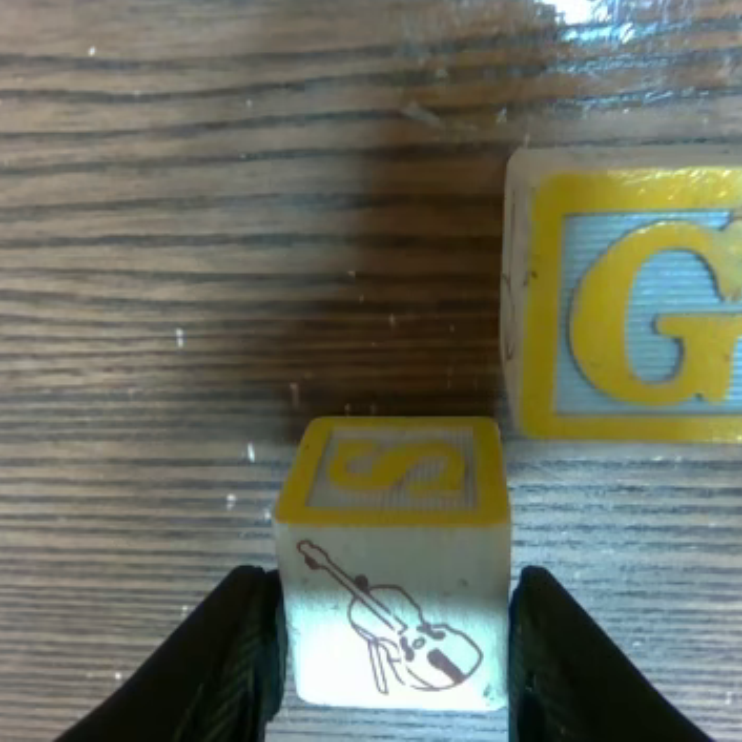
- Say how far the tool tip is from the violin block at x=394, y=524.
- 17 millimetres, roughly.
